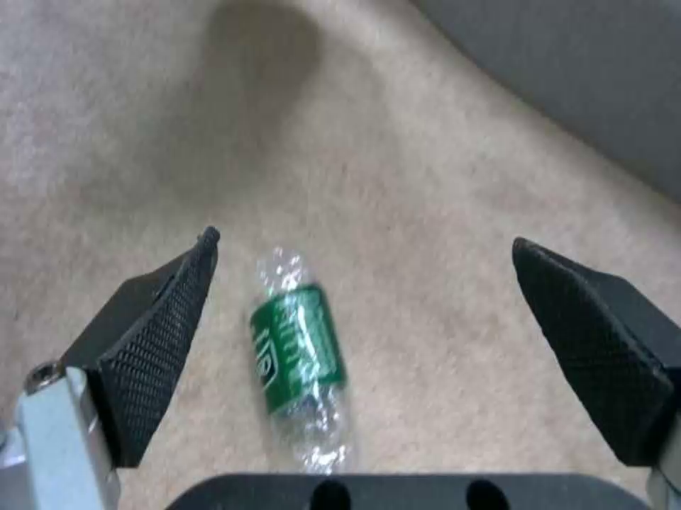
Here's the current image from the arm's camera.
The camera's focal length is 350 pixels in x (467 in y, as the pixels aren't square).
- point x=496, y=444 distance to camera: 0.302 metres
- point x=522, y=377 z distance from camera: 0.337 metres
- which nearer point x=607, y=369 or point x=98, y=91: Point x=607, y=369
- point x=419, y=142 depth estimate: 0.444 metres
